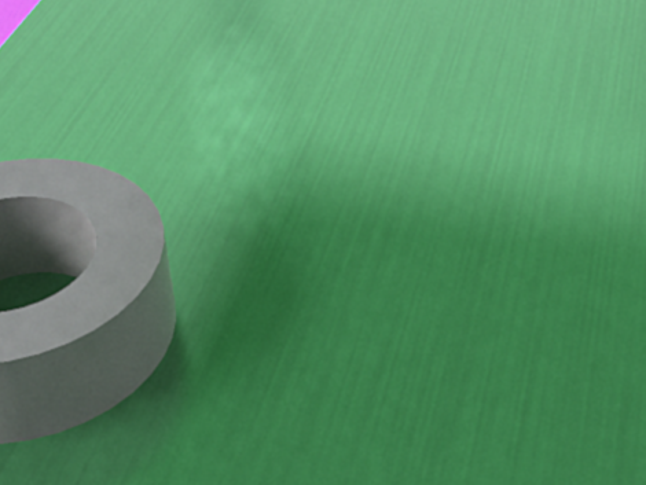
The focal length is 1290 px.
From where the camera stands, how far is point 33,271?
0.258m

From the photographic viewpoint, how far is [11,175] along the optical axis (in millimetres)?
252

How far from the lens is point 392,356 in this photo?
0.775ft

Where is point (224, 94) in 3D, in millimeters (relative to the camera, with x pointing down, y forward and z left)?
(-35, 305, 23)

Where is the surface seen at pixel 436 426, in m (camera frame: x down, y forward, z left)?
(0.032, 0.223, -0.020)

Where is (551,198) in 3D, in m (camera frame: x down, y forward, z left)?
(-0.009, 0.269, -0.048)

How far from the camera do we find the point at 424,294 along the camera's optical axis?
0.248m

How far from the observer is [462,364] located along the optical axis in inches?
9.20

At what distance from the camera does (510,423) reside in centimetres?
22.2

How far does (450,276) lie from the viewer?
252 millimetres

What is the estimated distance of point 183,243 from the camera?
263 millimetres

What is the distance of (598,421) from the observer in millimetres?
222
